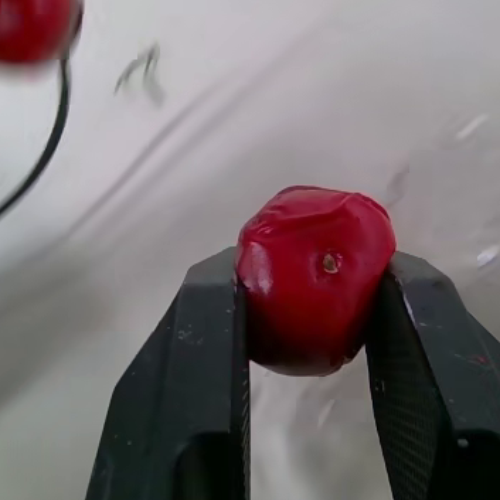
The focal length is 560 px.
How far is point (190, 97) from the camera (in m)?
0.323
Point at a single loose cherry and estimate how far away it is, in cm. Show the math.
Location: (315, 276)
Edge pixels: (299, 374), (324, 189)
Size in pixels = √((324 − 299)² + (374 − 189)²) = 187 px
Real size ≈ 2.8 cm
Distance from the camera = focal length × real size / size in pixels = 560 × 2.8 / 187 = 8.4 cm
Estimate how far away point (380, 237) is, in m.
0.081
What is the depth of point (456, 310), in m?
0.072
